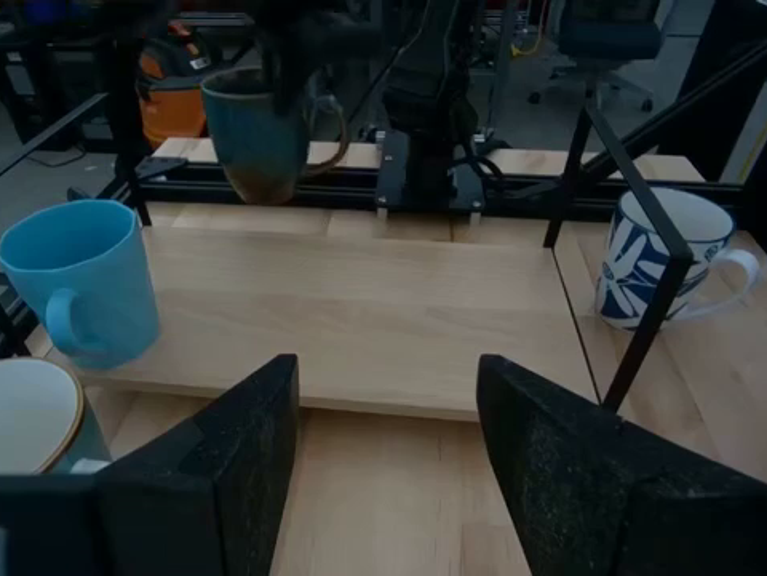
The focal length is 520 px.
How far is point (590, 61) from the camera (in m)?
2.88
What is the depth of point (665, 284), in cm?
26.1
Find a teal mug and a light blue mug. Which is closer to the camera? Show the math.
Teal mug: at (259, 136), depth ≈ 46.4 cm
Light blue mug: at (88, 319), depth ≈ 33.6 cm
Compare the depths: 33.6 < 46.4
Answer: light blue mug
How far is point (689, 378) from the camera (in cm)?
42.1
